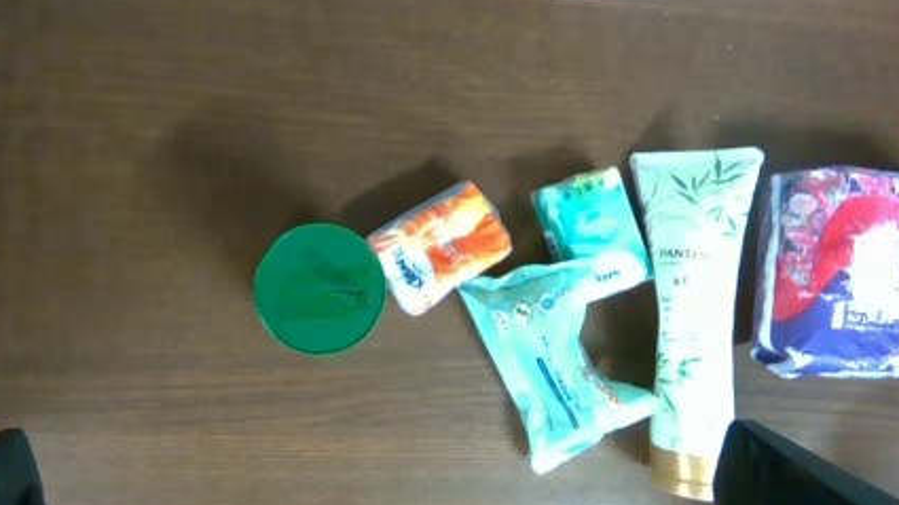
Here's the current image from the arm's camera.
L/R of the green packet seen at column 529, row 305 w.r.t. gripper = Right
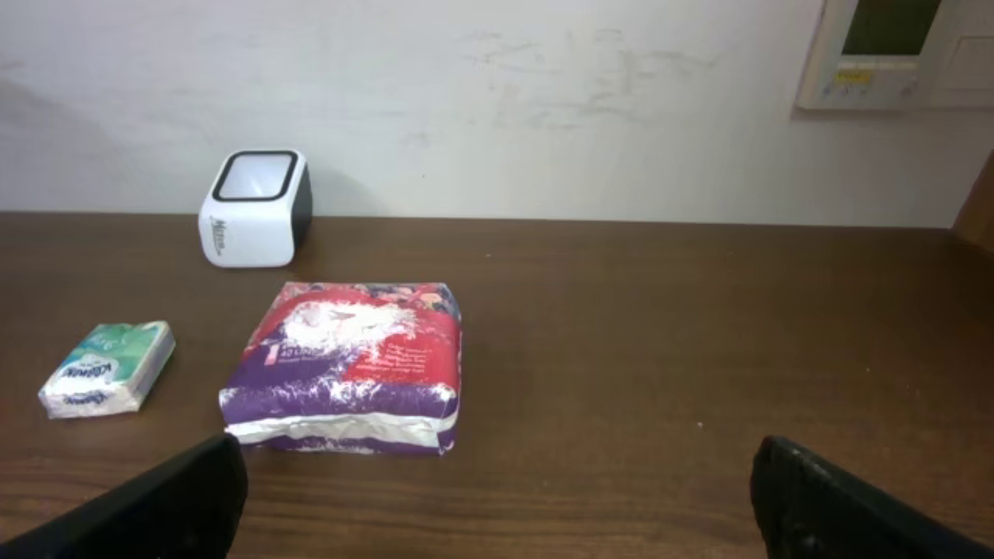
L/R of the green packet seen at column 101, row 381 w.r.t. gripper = Left
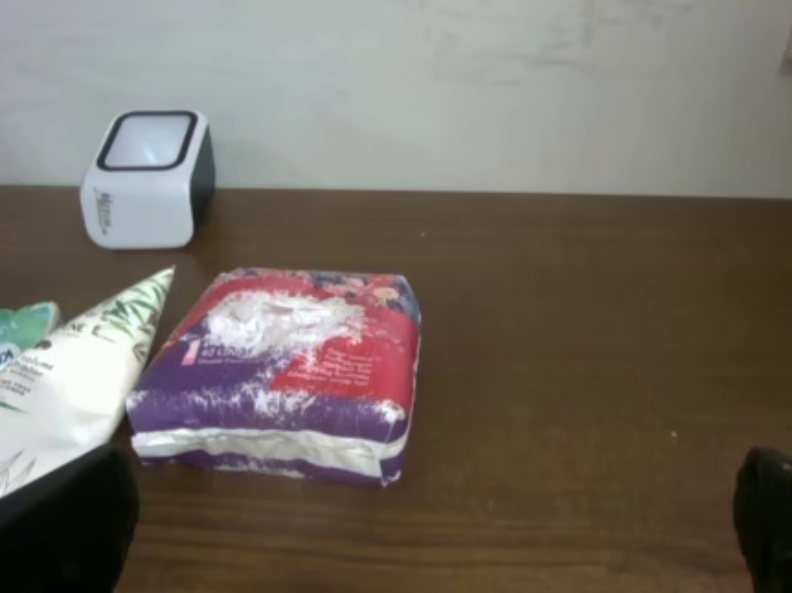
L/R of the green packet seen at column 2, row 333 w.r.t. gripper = Left
